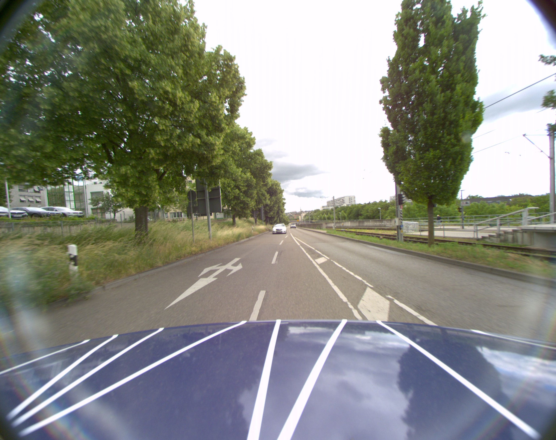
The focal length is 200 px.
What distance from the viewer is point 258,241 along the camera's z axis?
17.2 metres

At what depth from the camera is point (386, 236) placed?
66.4 feet

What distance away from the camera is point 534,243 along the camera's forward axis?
9.78 meters

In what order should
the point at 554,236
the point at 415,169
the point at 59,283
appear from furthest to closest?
the point at 554,236
the point at 415,169
the point at 59,283

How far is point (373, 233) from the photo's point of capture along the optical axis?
74.8 feet

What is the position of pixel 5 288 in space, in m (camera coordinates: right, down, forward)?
(-4.44, 1.07, 3.17)

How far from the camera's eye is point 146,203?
671 centimetres

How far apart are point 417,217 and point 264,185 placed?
32.0 meters

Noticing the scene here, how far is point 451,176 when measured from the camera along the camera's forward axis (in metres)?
7.98

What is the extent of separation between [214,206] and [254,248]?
445 cm

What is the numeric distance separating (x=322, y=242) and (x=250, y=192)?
10.6 metres

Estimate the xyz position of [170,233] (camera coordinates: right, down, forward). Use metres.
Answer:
(-6.16, 0.66, 11.08)

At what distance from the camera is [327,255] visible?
919cm

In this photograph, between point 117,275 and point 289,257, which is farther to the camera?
point 289,257

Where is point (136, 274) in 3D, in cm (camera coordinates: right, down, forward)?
(-456, 166, 625)

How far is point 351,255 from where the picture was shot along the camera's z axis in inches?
358

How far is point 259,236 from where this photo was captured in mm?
23141

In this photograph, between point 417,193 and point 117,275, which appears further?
point 417,193

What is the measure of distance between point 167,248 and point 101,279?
4819mm

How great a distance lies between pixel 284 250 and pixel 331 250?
8.48 feet

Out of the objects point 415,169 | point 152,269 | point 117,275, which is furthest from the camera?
point 415,169

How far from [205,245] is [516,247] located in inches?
644

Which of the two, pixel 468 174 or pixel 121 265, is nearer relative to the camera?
pixel 121 265
